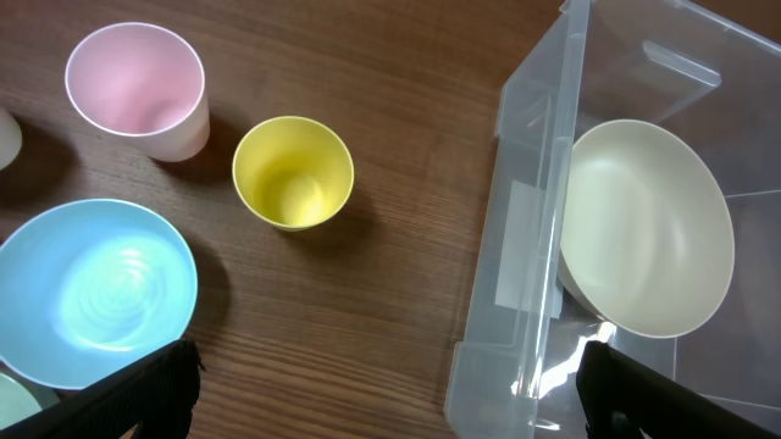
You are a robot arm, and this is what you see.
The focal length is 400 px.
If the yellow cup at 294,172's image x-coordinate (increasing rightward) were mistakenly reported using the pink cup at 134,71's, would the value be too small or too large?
Too small.
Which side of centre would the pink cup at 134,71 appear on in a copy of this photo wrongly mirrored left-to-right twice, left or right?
Left.
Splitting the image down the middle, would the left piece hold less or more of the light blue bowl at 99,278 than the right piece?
More.
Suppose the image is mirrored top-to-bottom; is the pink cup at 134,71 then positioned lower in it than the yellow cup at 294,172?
Yes.
